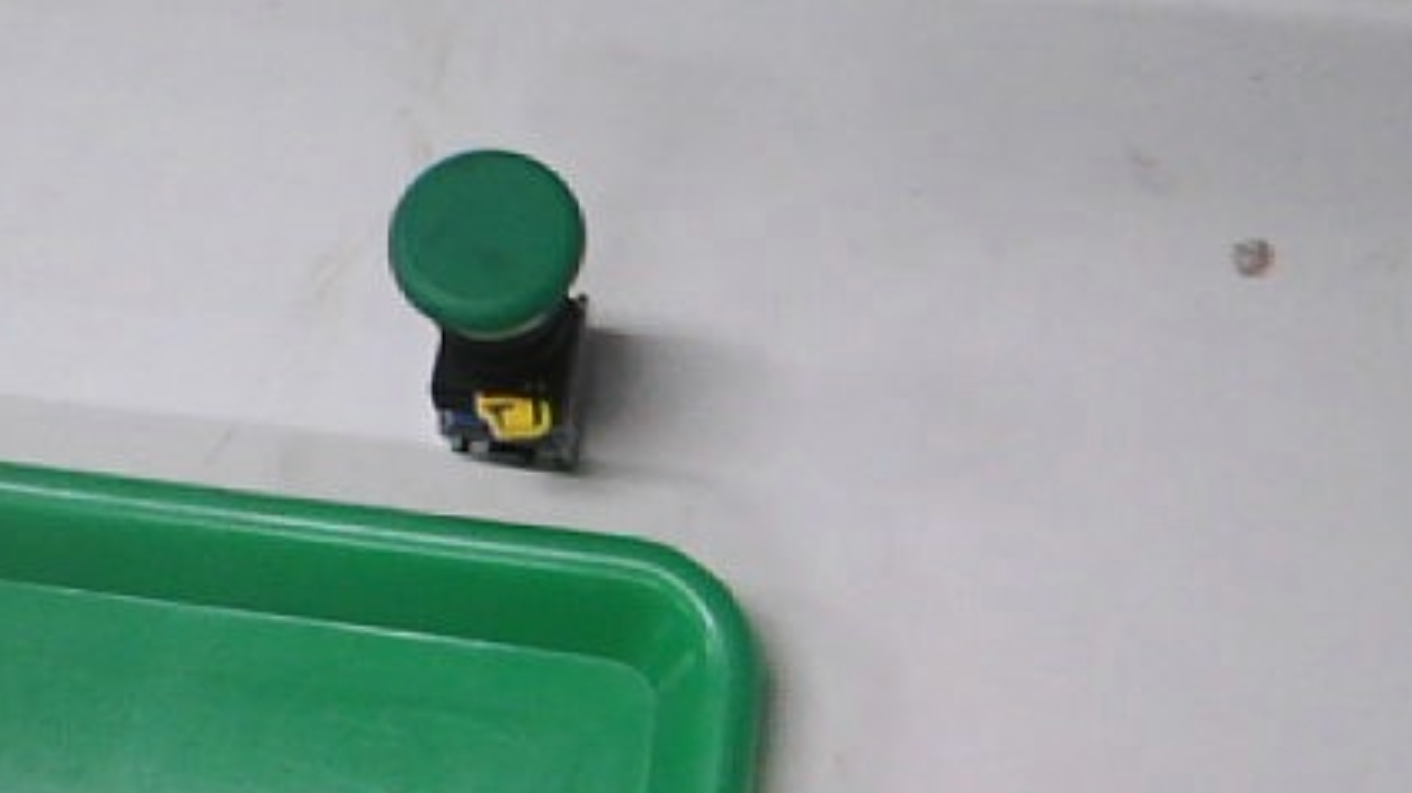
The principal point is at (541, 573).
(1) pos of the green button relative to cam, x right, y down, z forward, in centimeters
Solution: [-1.0, -6.7, 31.6]
